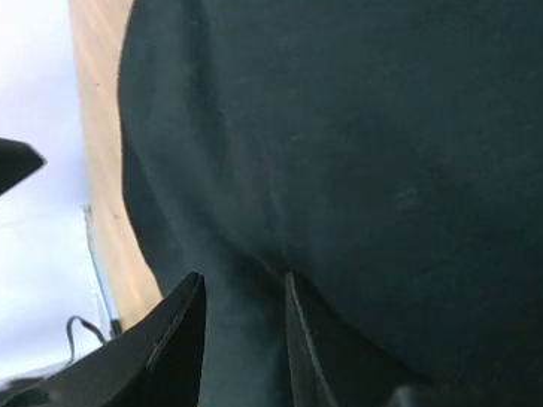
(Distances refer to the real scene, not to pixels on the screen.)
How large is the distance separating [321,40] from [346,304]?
0.183 feet

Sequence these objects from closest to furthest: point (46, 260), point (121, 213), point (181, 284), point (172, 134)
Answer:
point (181, 284) → point (172, 134) → point (121, 213) → point (46, 260)

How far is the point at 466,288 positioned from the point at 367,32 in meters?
0.050

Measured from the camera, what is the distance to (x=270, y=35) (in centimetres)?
13.9

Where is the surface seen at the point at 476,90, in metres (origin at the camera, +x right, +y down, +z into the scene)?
(0.032, -0.017, 0.091)

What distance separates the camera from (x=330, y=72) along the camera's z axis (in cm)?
12.1

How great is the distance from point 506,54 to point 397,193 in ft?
0.105

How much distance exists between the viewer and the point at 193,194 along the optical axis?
178 mm

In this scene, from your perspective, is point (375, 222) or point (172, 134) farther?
point (172, 134)

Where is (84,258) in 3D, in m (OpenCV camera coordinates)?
(-0.262, 0.077, 0.822)

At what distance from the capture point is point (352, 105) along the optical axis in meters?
0.116

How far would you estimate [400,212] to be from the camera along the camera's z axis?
10.8cm

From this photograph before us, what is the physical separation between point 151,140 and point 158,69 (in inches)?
0.91

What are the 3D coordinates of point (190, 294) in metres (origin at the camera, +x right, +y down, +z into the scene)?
(-0.017, 0.020, 0.126)

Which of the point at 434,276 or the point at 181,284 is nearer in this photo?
the point at 434,276

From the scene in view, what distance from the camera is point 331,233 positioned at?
127 millimetres

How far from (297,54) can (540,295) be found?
0.239 feet

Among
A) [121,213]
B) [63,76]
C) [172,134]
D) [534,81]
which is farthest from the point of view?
[63,76]

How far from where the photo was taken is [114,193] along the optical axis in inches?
19.30

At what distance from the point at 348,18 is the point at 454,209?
1.71 inches

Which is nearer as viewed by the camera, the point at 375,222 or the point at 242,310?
the point at 375,222

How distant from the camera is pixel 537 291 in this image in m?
0.086

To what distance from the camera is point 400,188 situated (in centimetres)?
10.8
